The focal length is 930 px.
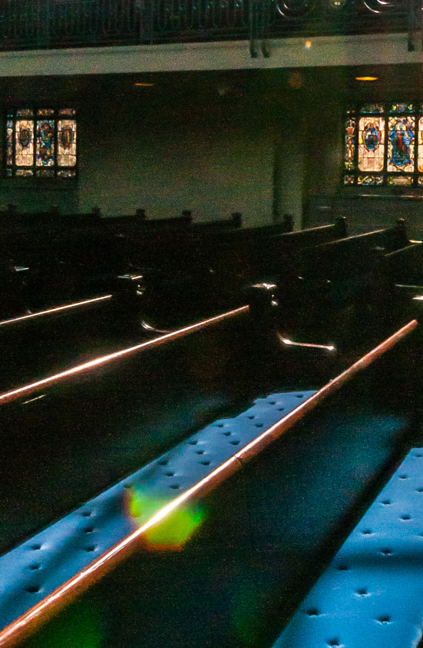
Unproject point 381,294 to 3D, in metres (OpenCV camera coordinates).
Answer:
(0.79, -0.14, 4.31)

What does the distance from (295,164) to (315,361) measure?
5805mm

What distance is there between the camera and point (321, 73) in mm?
8322

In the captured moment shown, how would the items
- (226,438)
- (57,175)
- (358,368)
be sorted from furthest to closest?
(57,175) → (226,438) → (358,368)

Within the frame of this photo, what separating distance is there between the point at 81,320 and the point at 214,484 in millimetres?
1833

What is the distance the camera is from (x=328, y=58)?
23.5 ft

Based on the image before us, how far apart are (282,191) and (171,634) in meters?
7.69

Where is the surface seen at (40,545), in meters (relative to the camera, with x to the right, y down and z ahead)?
(-0.42, 0.53, 2.42)

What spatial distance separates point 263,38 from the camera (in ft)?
24.2

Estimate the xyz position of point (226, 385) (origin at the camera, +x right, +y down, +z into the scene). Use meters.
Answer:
(0.06, 0.22, 3.56)

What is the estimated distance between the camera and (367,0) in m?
7.35

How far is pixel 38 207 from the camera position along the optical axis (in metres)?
10.9

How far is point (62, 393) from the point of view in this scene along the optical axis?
2.68 metres

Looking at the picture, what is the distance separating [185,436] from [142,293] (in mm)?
621

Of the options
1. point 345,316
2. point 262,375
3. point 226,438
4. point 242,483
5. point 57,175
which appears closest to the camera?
point 242,483

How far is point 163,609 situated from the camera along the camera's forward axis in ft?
5.89

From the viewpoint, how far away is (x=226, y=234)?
6.07 metres

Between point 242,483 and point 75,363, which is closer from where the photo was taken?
point 242,483

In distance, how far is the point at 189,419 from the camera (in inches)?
132

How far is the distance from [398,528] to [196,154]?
782 cm

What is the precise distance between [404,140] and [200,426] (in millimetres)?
6006

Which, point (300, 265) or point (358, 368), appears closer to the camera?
point (358, 368)

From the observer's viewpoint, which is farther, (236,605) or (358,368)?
(358,368)
